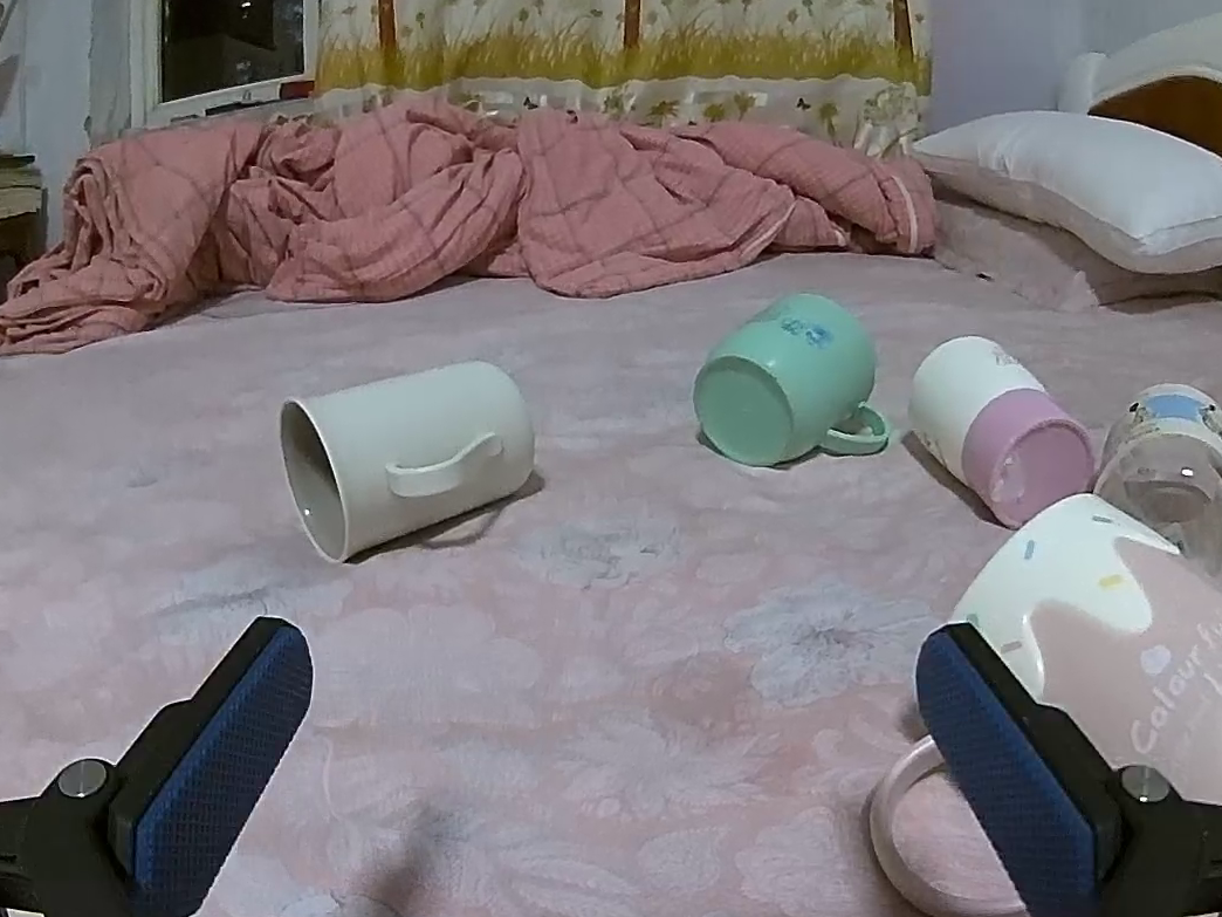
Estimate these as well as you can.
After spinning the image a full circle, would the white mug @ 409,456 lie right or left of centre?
left
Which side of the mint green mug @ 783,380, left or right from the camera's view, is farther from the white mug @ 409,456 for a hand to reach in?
right
